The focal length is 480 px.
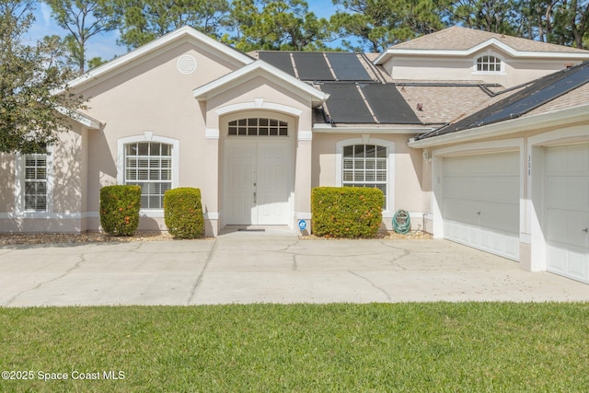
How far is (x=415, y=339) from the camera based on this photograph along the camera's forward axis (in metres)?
4.99

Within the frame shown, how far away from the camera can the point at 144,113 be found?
13.9 meters

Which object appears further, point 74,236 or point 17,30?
point 74,236

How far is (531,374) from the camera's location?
4.19m

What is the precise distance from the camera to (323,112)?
14672 millimetres

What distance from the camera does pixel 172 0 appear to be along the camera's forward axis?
3166cm

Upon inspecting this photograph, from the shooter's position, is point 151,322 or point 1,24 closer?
point 151,322

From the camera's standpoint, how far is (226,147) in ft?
47.4

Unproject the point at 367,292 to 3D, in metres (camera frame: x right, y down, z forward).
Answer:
(1.08, 1.41, 7.14)

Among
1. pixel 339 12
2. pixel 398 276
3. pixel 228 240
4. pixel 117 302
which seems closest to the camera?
pixel 117 302

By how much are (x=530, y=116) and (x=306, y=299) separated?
16.6 ft

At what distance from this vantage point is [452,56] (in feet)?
60.2

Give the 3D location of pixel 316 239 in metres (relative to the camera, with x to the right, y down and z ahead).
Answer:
(0.58, 1.15, 12.89)

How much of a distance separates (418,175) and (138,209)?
317 inches

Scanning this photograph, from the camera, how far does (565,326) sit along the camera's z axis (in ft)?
17.7

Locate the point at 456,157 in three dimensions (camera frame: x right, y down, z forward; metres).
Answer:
(4.19, -1.00, 12.58)

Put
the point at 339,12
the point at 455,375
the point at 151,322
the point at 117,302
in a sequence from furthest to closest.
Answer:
the point at 339,12, the point at 117,302, the point at 151,322, the point at 455,375

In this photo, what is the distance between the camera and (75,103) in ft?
41.4

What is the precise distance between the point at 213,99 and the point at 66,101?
144 inches

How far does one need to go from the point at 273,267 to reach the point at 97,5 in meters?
29.6

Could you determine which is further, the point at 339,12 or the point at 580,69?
the point at 339,12

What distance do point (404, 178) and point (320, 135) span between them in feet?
9.18

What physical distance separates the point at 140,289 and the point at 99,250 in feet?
13.7
